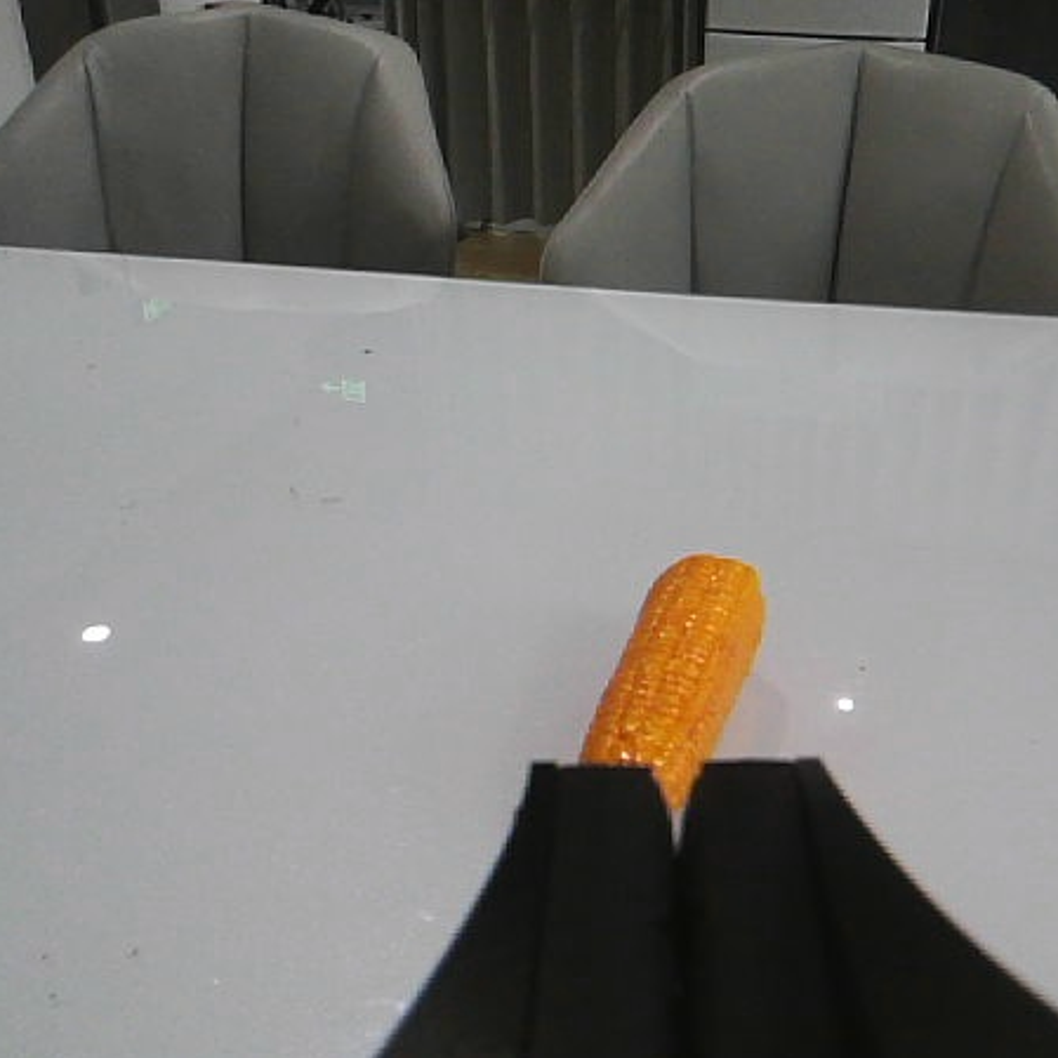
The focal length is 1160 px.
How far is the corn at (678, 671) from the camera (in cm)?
39.6
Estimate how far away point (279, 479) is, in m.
0.591
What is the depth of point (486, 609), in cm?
48.4
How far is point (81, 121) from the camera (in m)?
1.159
